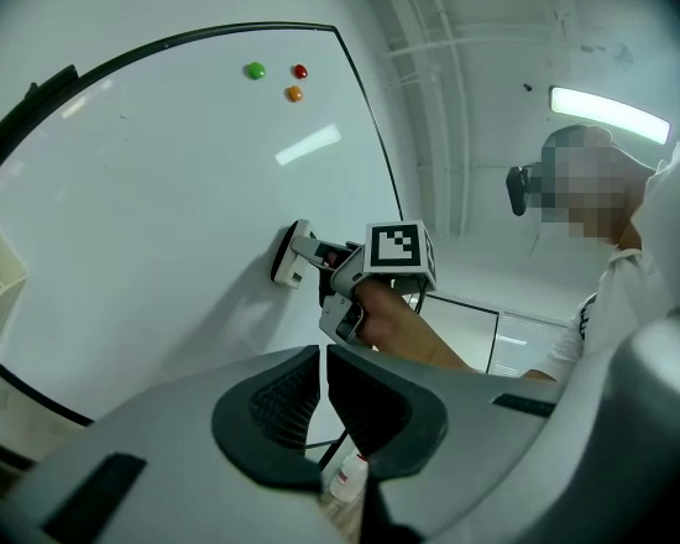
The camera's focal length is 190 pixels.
The scene depth at point 304,97 is 26.1 cm.
In terms of distance to the camera, between point 178,242 and point 272,283 the larger belongs to point 272,283.
The camera is separated from point 271,299 by 30.2 cm.
